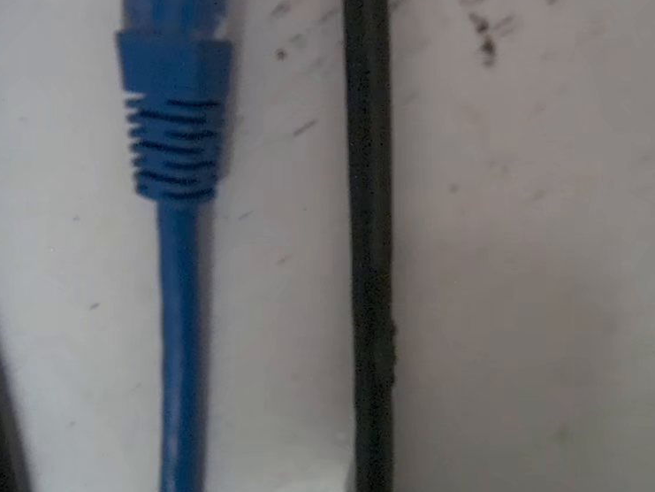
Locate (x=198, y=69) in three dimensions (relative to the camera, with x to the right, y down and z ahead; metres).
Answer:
(-0.017, -0.022, 0.078)

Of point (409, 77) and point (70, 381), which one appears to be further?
point (70, 381)

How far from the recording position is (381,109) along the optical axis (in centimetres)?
8.0

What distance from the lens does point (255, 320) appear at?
0.10 m

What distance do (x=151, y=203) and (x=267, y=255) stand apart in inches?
0.77

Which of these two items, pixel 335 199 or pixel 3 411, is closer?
pixel 335 199

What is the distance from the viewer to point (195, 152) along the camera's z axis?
0.272 ft

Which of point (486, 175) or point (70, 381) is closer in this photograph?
point (486, 175)

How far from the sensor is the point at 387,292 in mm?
87

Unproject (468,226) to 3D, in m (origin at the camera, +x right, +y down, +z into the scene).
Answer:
(0.020, -0.003, 0.083)

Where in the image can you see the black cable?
(368, 140)

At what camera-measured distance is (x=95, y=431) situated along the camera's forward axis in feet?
0.36

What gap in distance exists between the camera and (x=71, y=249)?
0.10 meters

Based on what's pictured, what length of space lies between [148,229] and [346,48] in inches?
1.63

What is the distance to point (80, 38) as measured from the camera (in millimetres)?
90

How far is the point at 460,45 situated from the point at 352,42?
0.57 inches

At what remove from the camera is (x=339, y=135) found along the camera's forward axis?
8.4cm
